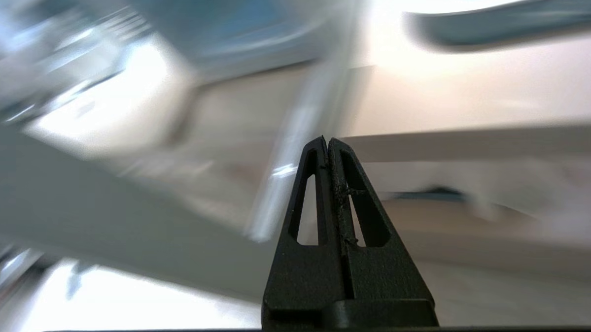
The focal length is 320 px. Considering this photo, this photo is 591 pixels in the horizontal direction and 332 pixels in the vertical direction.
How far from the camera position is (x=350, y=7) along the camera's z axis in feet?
1.736

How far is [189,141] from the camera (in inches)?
26.36

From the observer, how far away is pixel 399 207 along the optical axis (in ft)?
2.879

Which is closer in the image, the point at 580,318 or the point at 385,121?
the point at 385,121

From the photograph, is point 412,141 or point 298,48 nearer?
point 412,141

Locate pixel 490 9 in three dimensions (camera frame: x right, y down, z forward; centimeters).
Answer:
(23.4, -18.9, 38.0)

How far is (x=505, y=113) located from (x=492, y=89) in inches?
1.51

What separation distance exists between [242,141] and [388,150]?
0.845ft

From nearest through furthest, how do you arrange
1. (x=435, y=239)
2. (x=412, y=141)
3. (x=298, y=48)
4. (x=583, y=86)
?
(x=583, y=86) → (x=412, y=141) → (x=298, y=48) → (x=435, y=239)

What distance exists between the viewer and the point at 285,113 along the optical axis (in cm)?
54.0

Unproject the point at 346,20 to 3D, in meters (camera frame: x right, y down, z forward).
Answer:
(0.081, -0.231, 0.510)

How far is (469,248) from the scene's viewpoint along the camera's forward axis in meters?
0.863

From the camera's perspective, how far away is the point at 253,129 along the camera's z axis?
0.577m

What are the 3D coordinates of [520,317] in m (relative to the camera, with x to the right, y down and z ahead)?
(0.679, 0.460, 0.953)

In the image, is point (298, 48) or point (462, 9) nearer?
point (462, 9)

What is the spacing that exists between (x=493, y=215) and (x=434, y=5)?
1.809ft

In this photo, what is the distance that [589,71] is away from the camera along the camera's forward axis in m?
0.334

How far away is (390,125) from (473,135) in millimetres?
102

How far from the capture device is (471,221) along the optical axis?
30.48 inches

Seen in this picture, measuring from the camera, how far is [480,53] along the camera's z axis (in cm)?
41.1

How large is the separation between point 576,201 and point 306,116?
2.189ft

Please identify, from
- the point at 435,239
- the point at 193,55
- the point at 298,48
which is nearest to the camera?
the point at 298,48

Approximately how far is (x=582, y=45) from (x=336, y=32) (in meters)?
0.297
